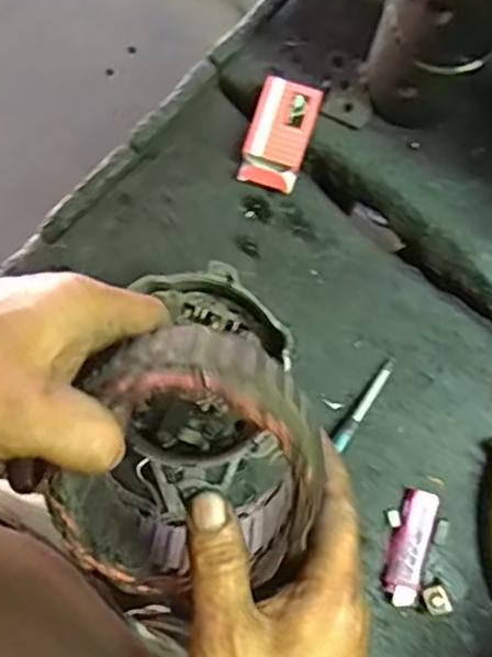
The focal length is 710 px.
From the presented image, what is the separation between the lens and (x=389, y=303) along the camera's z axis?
53.0 centimetres

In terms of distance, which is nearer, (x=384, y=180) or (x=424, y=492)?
(x=424, y=492)

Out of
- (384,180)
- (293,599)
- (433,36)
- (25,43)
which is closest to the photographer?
(293,599)

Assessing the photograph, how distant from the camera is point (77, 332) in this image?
27.6cm

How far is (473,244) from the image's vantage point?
0.54 meters

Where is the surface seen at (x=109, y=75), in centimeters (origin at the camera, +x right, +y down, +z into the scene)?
(-28.8, -53.4, 151.1)

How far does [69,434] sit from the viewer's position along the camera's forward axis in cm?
26.0

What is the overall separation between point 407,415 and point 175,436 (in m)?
0.17

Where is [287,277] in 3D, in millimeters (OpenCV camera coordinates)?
(31, -38, 530)

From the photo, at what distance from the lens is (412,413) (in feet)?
1.70

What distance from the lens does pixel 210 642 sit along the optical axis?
274 mm

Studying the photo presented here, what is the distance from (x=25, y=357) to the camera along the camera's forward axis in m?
0.26

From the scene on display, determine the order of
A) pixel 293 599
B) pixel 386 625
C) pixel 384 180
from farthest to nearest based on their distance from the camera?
pixel 384 180 → pixel 386 625 → pixel 293 599

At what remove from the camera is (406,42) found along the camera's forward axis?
47.0cm

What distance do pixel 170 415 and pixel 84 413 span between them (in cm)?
20.9

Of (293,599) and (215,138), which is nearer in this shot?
(293,599)

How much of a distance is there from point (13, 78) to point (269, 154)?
116.3 centimetres

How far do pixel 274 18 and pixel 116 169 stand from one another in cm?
17.5

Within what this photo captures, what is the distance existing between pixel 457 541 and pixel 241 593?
266 millimetres

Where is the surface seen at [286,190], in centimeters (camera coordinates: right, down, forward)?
(3.1, -10.4, 53.7)

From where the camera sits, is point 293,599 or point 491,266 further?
point 491,266

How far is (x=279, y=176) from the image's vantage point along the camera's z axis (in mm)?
533

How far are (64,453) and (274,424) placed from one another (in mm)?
81
